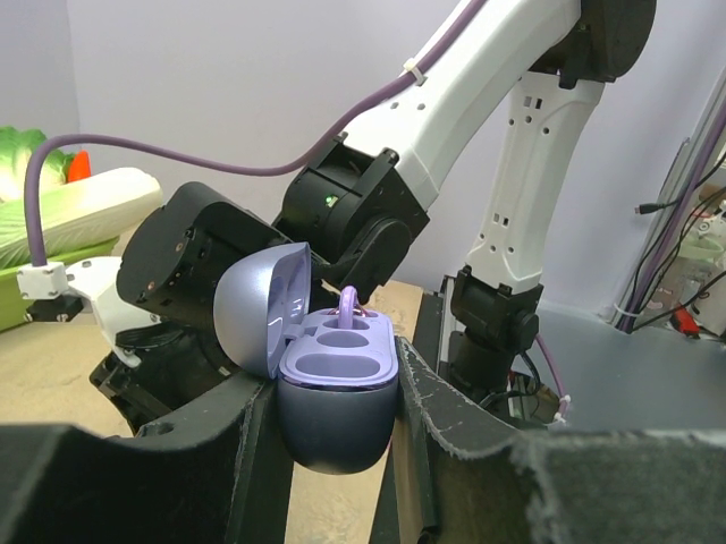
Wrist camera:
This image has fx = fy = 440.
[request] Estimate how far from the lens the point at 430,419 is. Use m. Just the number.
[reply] 0.080
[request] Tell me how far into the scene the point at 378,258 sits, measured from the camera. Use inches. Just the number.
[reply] 10.1
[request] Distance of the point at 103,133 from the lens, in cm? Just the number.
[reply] 81.5
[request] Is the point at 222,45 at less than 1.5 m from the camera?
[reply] yes
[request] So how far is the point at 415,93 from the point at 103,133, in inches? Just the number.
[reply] 30.3
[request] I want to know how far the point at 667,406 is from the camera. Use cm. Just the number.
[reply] 55.3
